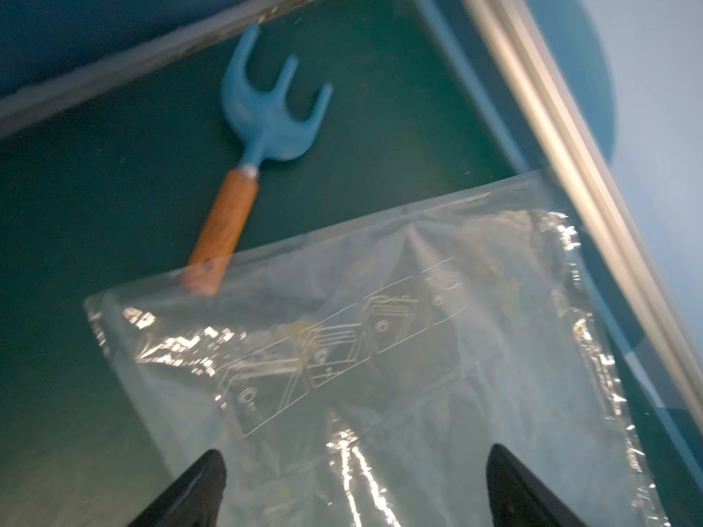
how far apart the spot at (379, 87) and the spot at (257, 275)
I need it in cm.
About 21.3 centimeters.
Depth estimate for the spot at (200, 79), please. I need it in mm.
Estimated at 217 millimeters.
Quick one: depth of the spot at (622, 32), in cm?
About 27.0 centimeters from the camera.
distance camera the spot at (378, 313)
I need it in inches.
I'd say 10.1 inches.
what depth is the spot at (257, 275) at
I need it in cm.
About 21.4 centimeters.
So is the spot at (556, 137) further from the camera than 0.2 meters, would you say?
yep
